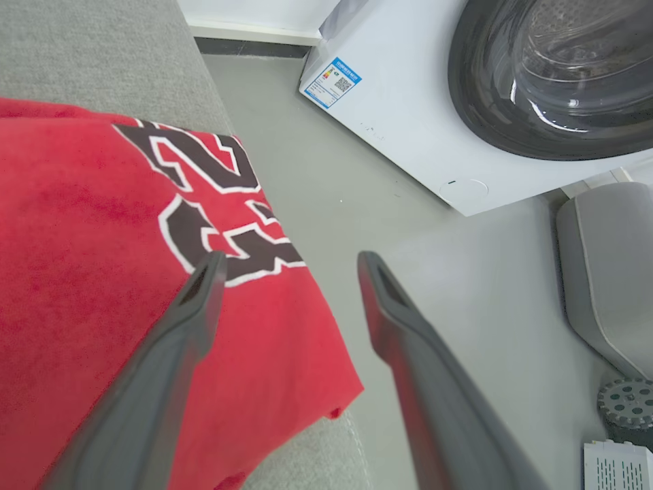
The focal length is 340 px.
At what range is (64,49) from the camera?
0.143 m

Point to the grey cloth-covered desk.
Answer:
[57, 47]

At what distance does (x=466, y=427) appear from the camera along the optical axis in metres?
0.061

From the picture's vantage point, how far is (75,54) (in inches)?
5.75

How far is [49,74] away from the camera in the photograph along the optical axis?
5.30 inches

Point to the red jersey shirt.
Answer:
(24, 272)

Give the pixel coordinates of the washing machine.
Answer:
(398, 122)

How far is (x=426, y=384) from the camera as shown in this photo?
6.9 cm

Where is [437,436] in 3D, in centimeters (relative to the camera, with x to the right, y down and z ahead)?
(2.0, 3.4, 6.2)

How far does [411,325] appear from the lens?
81 mm

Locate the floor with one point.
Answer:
[465,285]

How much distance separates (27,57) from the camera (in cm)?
13.0

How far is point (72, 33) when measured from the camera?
5.86 inches

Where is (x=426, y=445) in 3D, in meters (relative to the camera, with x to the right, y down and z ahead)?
(0.019, 0.038, 0.065)
